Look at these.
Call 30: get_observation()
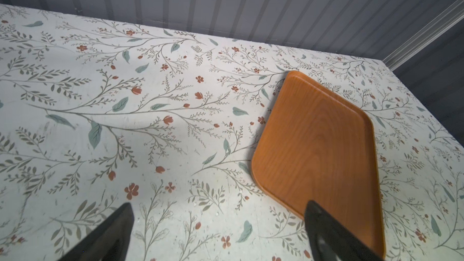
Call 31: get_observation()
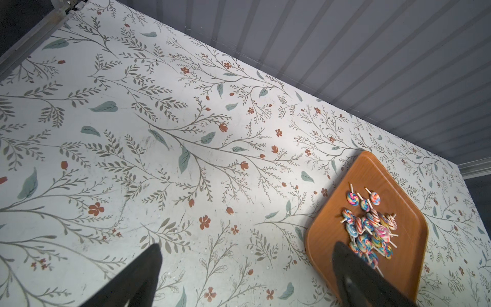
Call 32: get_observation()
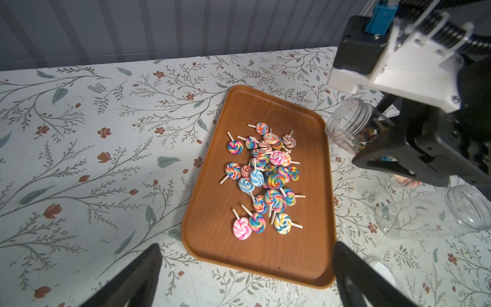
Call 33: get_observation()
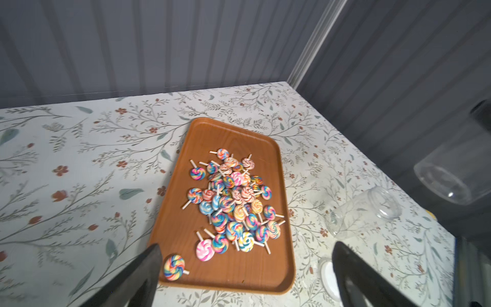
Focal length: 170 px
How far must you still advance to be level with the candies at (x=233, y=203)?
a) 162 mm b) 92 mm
a
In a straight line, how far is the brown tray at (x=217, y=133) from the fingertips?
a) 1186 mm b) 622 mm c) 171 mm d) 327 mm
d
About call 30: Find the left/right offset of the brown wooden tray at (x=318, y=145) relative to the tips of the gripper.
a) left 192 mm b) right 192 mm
b
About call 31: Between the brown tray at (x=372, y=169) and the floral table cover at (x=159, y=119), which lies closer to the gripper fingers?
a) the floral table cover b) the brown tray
a
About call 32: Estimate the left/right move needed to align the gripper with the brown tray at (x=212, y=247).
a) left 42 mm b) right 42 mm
a
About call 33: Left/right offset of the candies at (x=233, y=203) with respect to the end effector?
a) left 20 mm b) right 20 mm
a
